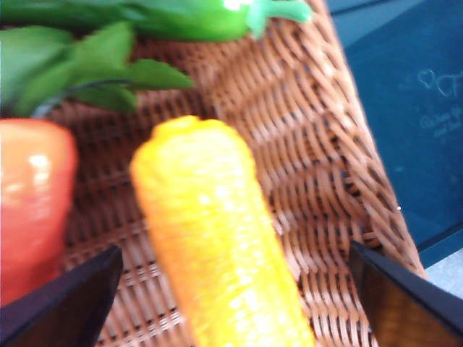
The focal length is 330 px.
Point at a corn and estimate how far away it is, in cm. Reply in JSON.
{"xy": [217, 238], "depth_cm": 11.3}
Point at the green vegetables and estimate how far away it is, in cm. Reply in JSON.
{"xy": [109, 80], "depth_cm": 12.8}
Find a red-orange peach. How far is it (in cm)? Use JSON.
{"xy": [32, 202], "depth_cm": 11.0}
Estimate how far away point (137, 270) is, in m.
0.15
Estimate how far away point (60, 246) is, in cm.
11.9
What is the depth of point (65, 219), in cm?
12.0
